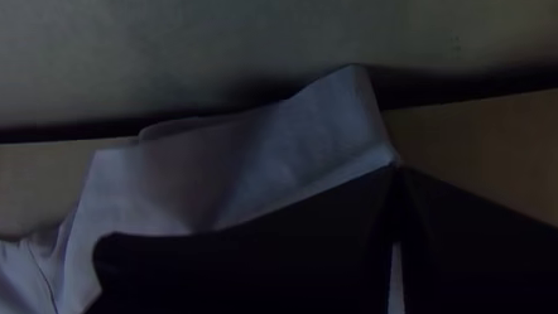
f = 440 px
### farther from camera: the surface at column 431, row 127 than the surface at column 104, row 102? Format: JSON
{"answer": false}

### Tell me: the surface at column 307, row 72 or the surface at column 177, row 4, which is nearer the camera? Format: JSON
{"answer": "surface at column 177, row 4"}

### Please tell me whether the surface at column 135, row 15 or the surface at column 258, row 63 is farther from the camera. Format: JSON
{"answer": "surface at column 258, row 63"}

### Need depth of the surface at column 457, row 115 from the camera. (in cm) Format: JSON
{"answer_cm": 15.0}

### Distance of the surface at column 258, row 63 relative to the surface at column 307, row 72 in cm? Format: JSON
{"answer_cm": 1.9}

